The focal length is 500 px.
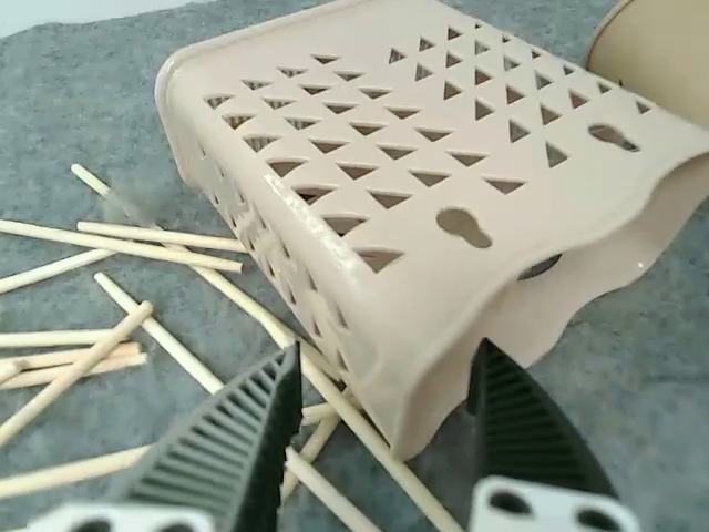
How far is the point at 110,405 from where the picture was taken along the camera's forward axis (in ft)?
0.68

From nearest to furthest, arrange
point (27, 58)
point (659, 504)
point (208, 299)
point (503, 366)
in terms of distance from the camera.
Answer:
point (503, 366) < point (659, 504) < point (208, 299) < point (27, 58)

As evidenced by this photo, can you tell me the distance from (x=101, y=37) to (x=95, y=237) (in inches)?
8.86

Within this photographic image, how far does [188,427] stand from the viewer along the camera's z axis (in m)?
0.09

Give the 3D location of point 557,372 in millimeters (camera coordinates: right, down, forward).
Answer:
(82, 41, 201)

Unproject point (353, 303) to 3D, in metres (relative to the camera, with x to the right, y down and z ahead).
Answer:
(0.000, 0.009, 0.129)

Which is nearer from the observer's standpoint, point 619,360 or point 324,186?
point 324,186

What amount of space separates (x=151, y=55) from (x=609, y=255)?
1.082 feet

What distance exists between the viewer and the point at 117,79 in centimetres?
35.0

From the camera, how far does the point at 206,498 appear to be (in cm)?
7.8

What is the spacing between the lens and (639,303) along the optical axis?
21.6 cm

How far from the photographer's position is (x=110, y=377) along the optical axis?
212 millimetres

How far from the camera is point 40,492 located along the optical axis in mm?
186

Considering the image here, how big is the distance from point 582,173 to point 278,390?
0.360 feet

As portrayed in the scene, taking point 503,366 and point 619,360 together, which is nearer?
point 503,366

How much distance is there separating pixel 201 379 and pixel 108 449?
4.4 cm

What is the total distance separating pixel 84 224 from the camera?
256mm
